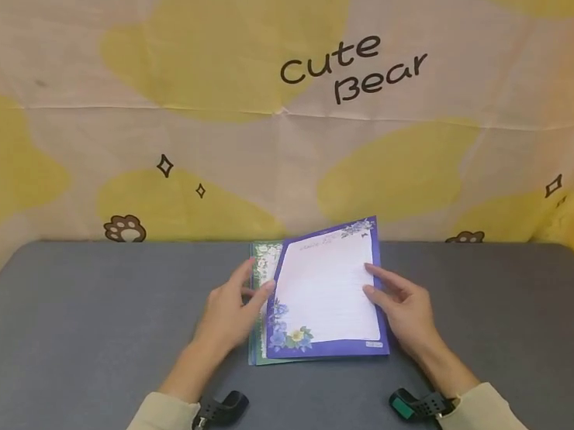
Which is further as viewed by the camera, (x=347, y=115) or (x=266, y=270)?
(x=266, y=270)

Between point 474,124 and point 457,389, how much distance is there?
0.384 meters

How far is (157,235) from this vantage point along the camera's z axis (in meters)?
0.688

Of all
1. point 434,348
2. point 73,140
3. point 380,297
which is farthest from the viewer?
point 73,140

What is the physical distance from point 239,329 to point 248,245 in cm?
25.0

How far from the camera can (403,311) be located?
47.4 cm

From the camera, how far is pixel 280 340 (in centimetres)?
49.8

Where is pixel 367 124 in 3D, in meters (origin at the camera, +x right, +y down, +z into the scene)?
(0.115, -0.142, 0.526)

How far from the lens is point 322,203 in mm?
626

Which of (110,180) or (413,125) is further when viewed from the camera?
(110,180)

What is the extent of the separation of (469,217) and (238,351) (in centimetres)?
45.9

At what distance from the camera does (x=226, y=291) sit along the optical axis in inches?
19.28

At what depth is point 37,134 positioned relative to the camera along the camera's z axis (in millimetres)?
547

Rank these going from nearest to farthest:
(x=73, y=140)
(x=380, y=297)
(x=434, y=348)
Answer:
(x=434, y=348) < (x=380, y=297) < (x=73, y=140)

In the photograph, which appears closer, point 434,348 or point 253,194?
point 434,348

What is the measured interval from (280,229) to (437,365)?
0.351 metres

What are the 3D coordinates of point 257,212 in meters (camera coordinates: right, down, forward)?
(-0.051, -0.004, 0.639)

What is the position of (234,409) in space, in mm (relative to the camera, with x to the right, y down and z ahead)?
(-62, 254, 417)

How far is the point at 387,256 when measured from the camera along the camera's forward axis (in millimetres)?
693

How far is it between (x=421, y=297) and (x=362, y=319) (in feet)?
0.285

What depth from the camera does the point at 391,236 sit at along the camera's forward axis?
2.187 ft

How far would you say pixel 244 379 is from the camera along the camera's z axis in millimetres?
475

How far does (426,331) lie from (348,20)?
0.432 meters
